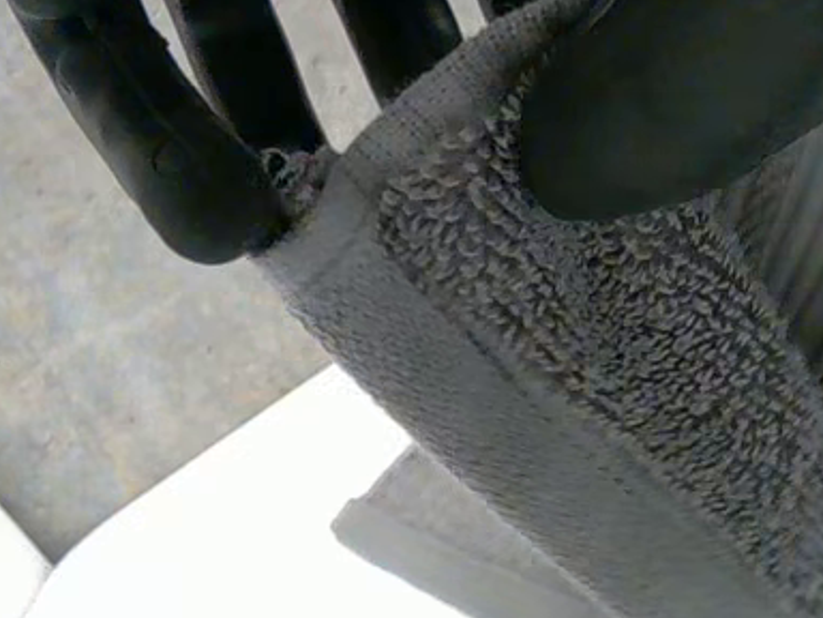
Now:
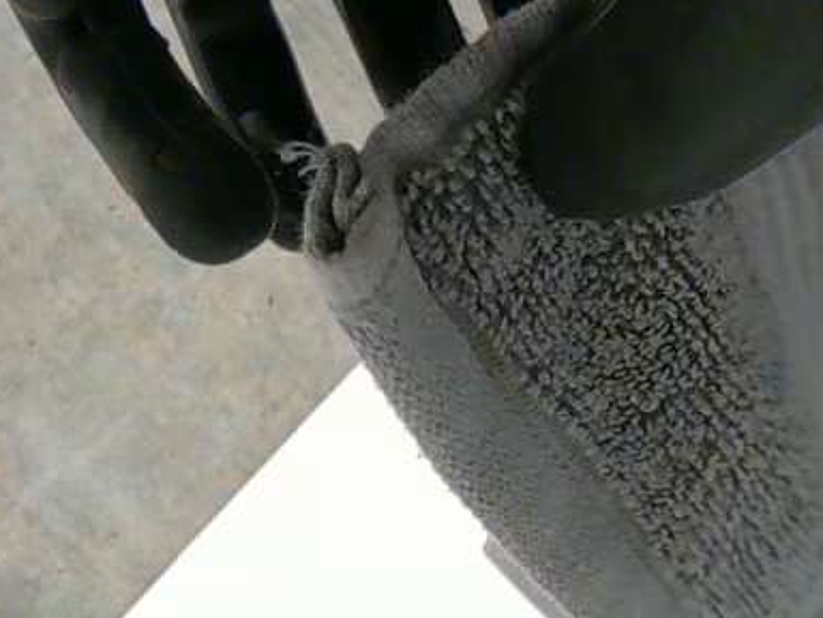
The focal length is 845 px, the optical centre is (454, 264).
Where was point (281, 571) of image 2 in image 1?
[275, 492]
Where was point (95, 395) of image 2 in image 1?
[141, 268]
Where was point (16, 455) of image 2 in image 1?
[49, 312]
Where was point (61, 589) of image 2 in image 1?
[67, 462]
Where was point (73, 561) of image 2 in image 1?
[86, 436]
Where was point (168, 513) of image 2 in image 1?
[191, 412]
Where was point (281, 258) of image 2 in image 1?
hidden
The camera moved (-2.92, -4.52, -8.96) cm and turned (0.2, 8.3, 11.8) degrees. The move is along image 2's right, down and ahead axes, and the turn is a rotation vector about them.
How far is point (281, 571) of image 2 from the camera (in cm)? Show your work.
Match in image 1: (275, 492)
Lens distortion: small
With the camera's turn undone = (275, 492) rotated by (-0.2, -8.3, -11.8) degrees = (197, 550)
Disparity in x = 197 - 281 = -84 px
Pixels from centre = 197 - 454 = -257 px
Depth = (focal length × move right - pixels from centre × move ahead) / disparity = (845 × (-2.92) - (-257) × (-8.96)) / (-84) = (-2467.4 - 2302.72) / (-84) = -4770.12 / (-84) = 56.8 cm
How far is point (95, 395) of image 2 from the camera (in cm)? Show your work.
Match in image 1: (141, 268)
Lens distortion: small
With the camera's turn undone = (141, 268) rotated by (-0.2, -8.3, -11.8) degrees = (2, 353)
Disparity in x = 2 - 95 = -93 px
Pixels from centre = 2 - 454 = -452 px
Depth = (focal length × move right - pixels from centre × move ahead) / disparity = (845 × (-2.92) - (-452) × (-8.96)) / (-93) = (-2467.4 - 4049.92) / (-93) = -6517.32 / (-93) = 70.1 cm
